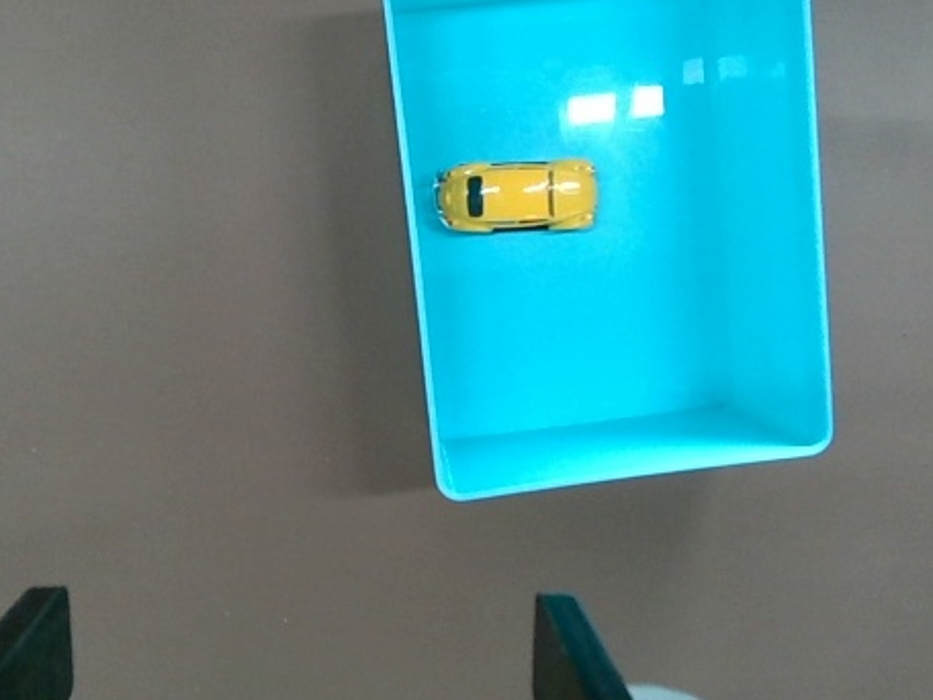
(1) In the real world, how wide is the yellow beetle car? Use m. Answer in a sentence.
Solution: The yellow beetle car measures 0.042m across.
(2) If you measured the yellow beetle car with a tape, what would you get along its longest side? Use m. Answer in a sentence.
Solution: The real-world length of the yellow beetle car comes to approximately 0.103m.
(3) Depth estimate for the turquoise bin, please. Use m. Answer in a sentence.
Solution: The turquoise bin sits 0.443m from the camera.
